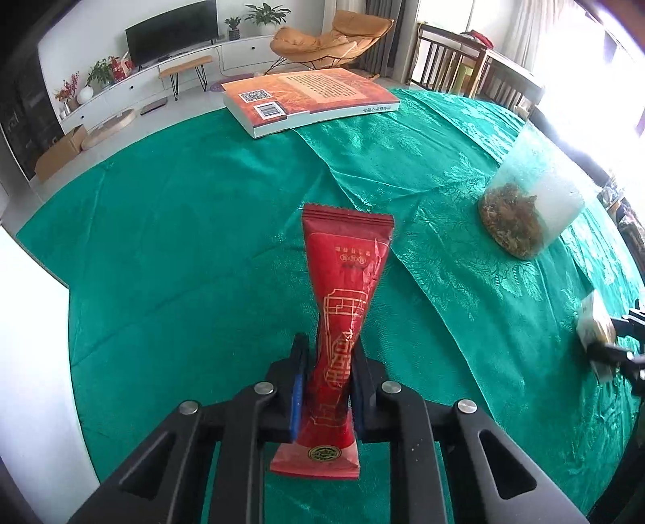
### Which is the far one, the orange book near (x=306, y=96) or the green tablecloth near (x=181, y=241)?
the orange book

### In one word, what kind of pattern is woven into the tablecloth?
Floral

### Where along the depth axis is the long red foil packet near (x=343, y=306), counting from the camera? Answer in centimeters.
9.7 centimeters

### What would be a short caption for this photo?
Gripper holding a red packet over a table

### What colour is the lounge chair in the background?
The lounge chair is tan brown.

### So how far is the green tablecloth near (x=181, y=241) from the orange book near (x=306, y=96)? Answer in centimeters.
20.7 centimeters

